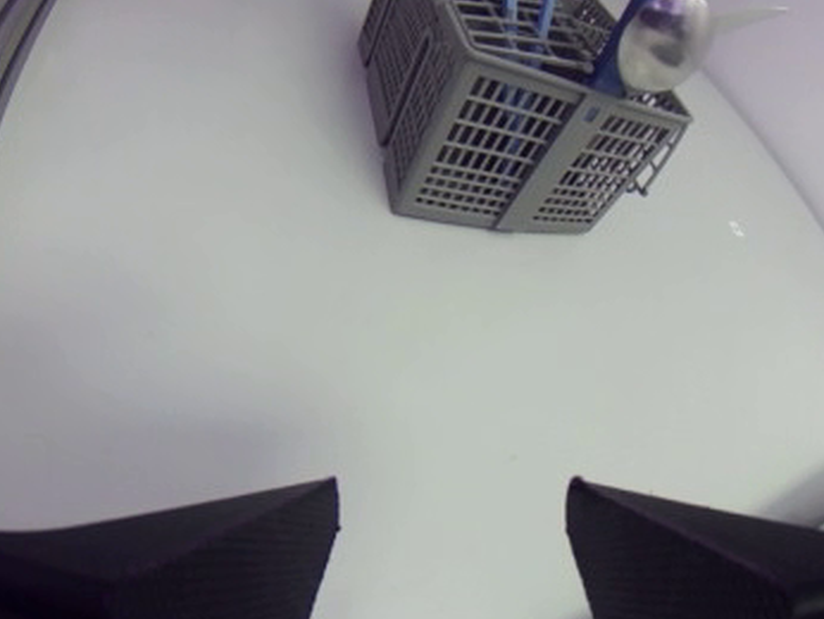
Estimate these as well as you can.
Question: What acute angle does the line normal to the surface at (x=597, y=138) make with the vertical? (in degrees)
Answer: ~88°

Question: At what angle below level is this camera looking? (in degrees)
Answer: ~52°

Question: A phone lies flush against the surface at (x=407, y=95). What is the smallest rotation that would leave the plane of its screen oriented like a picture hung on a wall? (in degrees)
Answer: ~3°

